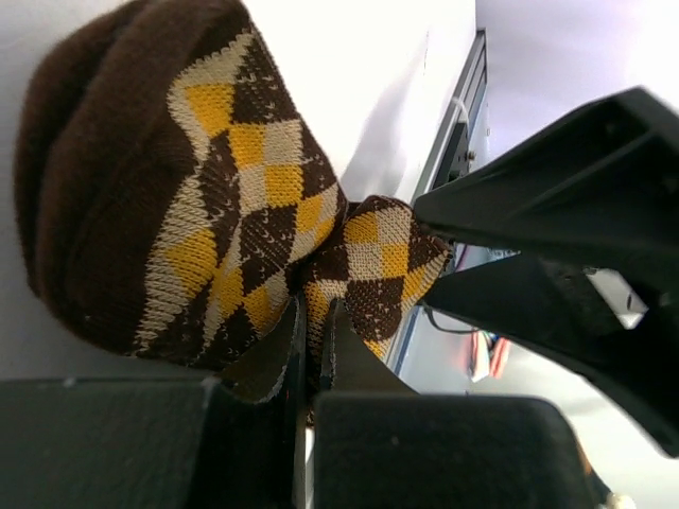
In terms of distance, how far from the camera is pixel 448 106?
15.79 inches

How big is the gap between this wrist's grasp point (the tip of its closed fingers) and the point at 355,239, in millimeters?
27

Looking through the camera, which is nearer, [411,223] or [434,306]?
[411,223]

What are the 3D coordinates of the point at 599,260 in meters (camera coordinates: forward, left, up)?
(0.127, -0.081, -0.001)

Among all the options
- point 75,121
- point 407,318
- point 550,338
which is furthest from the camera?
point 407,318

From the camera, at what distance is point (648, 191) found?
5.28 inches

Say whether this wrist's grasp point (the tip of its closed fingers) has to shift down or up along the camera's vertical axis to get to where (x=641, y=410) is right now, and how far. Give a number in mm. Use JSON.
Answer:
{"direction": "down", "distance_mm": 44}

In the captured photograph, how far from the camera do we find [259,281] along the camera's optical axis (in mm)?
123

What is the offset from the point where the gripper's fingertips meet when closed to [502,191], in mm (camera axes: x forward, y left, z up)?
(0, -65, 41)

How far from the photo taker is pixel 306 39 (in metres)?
0.158

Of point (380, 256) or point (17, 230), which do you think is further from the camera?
point (380, 256)

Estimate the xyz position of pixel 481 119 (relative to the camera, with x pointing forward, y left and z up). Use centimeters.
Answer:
(54.9, -19.0, 18.3)

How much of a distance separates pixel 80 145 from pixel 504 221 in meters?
0.124

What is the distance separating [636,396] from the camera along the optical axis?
163 millimetres

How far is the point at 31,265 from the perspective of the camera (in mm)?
77

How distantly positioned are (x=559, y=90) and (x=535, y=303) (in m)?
0.479

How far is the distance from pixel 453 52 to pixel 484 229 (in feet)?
1.033

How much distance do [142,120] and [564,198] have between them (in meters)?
0.129

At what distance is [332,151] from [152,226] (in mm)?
117

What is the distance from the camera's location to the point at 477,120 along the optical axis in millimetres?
531

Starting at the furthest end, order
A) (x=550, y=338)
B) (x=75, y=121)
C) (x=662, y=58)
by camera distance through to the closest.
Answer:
1. (x=662, y=58)
2. (x=550, y=338)
3. (x=75, y=121)

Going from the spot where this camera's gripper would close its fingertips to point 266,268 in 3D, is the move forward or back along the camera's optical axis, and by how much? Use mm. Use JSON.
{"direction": "back", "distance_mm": 24}

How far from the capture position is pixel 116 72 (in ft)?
0.239

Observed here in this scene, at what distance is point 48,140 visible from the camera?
0.235 ft

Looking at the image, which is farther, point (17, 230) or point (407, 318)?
point (407, 318)

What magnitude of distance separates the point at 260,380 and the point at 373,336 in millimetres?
80

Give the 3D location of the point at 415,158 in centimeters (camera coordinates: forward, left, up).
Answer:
(30.8, -5.7, 7.3)
